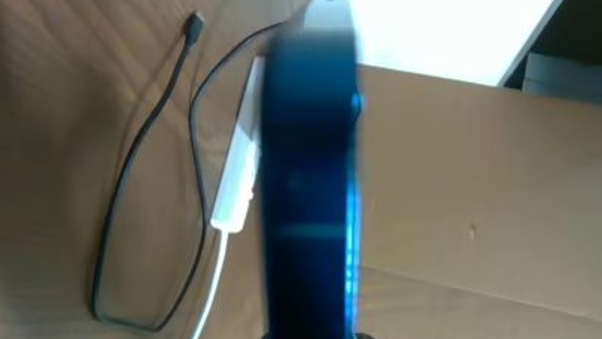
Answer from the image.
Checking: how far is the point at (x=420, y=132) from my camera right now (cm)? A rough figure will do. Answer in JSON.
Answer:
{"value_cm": 97}
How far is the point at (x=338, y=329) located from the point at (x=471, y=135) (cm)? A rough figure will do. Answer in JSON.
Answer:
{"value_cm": 95}
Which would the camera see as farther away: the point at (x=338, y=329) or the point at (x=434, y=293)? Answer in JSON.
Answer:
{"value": "point at (x=434, y=293)"}
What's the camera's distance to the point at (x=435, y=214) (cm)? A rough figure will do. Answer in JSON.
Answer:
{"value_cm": 93}
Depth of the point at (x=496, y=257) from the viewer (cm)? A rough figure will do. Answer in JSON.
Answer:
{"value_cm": 89}
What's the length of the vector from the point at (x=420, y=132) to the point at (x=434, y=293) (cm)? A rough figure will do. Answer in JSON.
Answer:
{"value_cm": 32}
